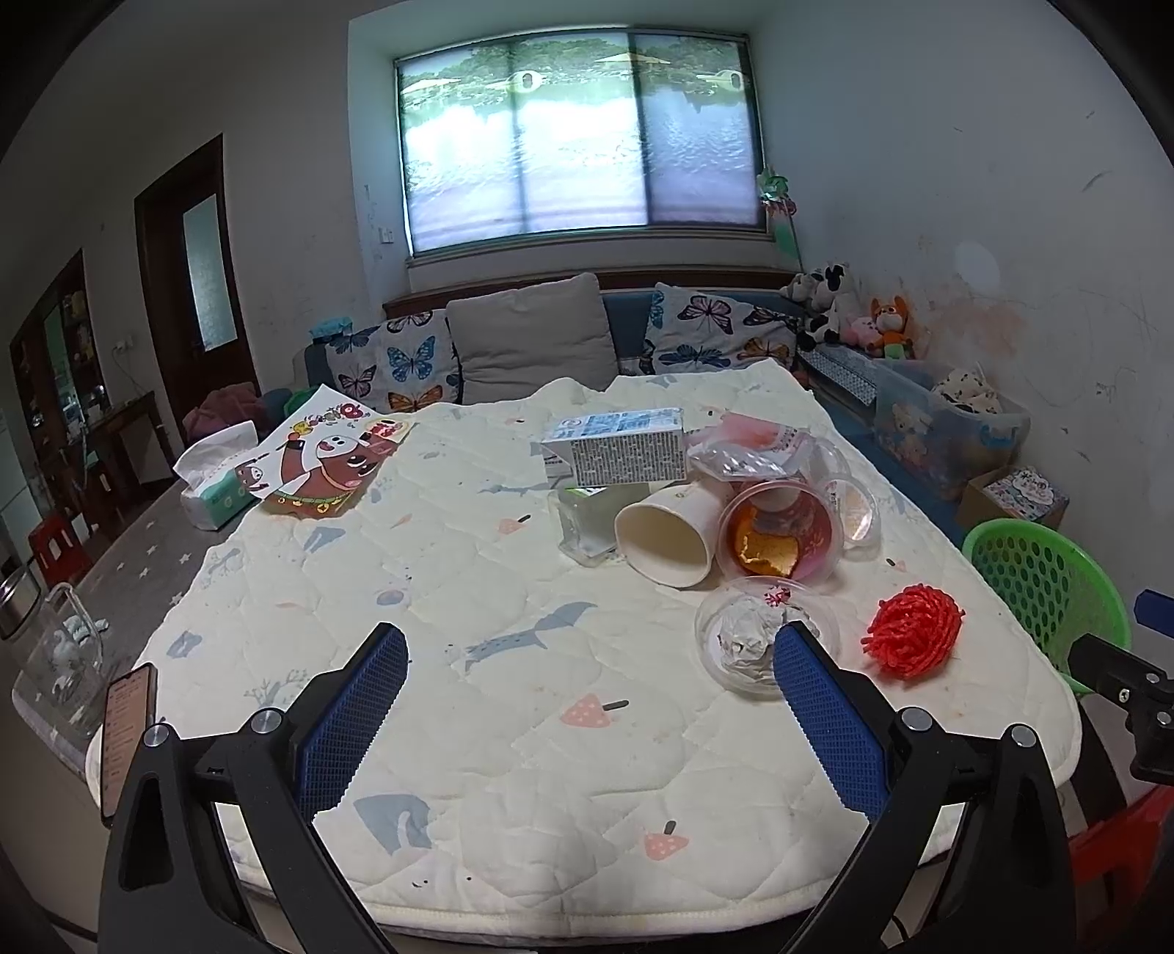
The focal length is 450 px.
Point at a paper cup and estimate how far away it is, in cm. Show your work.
Pixel: (666, 534)
Edges: (621, 510), (717, 541)
Size in the image = sqrt((717 - 621)^2 + (541 - 510)^2) = 101 px
Real size: about 7.1 cm
Distance from the camera = focal length * real size / size in the image = 450 * 7.1 / 101 = 31.6 cm
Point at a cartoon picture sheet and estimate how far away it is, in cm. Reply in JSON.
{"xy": [323, 452], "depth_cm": 53.4}
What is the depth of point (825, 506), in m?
0.277
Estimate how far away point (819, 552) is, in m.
0.298
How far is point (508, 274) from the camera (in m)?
2.192
